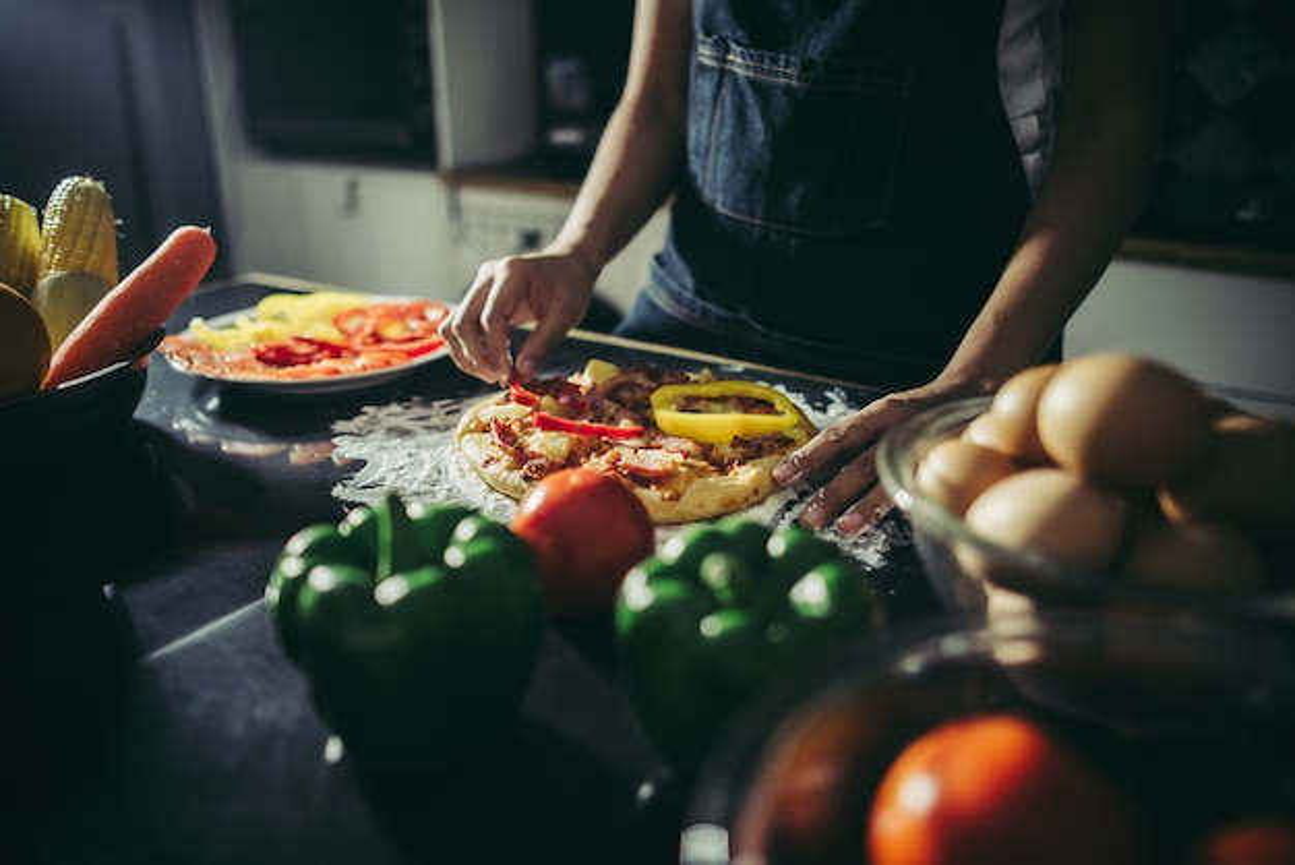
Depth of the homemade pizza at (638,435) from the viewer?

101.7 cm

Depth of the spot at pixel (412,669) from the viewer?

66.5 cm

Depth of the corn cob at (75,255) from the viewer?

95.8 cm

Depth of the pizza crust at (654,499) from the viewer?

93.3 cm

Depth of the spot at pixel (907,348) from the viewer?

117.1 cm

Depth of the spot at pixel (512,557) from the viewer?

69.0 cm

